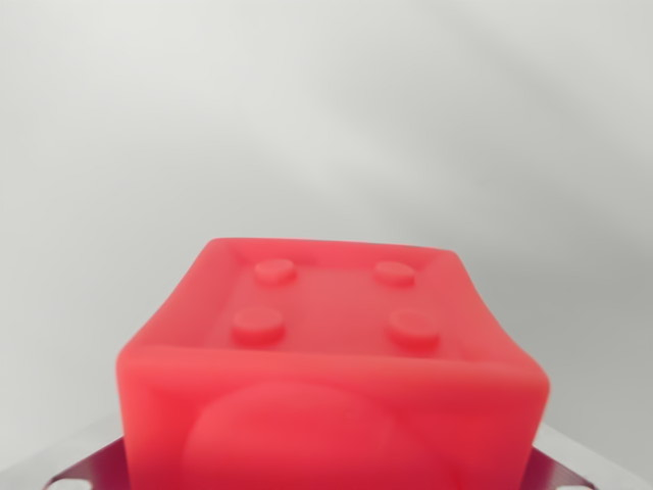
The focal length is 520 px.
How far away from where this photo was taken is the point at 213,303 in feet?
0.266

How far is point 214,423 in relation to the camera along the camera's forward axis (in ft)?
0.228

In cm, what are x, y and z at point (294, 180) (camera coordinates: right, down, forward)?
(-1.9, -3.2, 25.0)

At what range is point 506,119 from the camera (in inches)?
9.59

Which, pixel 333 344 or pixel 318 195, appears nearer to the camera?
pixel 333 344

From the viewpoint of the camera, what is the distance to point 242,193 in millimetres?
251

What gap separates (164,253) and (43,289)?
0.212 ft

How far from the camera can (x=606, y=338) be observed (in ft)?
0.901

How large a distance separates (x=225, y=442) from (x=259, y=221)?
19.0 cm

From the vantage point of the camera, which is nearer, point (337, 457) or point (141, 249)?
point (337, 457)

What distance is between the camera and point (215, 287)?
0.284 feet

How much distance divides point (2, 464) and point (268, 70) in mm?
261

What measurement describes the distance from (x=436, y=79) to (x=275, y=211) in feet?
0.320

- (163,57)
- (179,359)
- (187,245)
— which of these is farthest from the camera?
(187,245)

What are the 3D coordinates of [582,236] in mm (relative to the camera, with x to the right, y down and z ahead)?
(123, -5, 259)

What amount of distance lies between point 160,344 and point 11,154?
224 mm

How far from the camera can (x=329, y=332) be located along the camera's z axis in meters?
0.075

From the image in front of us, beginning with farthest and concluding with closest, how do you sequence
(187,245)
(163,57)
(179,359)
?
1. (187,245)
2. (163,57)
3. (179,359)

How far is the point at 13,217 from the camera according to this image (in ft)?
0.827

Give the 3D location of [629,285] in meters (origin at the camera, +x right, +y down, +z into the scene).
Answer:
(0.151, 0.020, 0.267)

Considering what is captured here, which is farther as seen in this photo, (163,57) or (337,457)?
(163,57)

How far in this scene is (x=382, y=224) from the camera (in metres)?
0.256

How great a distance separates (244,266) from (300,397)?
1.41 inches
